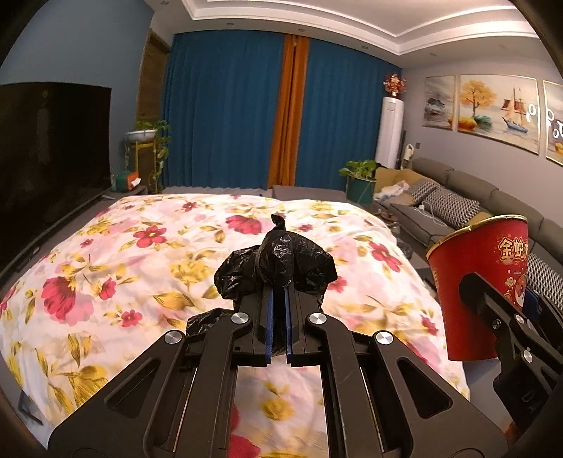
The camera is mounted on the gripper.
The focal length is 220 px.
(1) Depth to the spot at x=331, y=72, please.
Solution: 252.1 cm
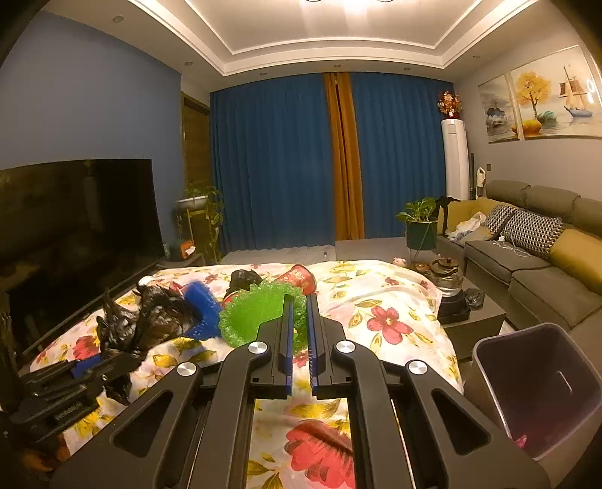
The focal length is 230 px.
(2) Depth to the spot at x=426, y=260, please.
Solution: 116.2 cm
